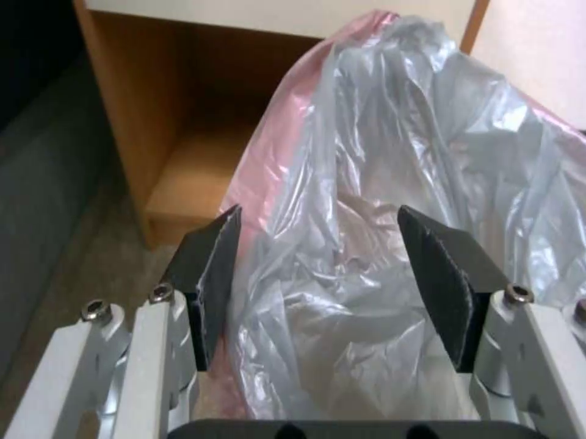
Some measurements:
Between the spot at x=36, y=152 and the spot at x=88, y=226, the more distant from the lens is the spot at x=88, y=226.
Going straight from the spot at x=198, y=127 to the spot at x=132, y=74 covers 18.2 cm.
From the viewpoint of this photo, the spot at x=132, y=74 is 37.5 cm away.
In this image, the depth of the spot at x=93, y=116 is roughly 50.8 cm.
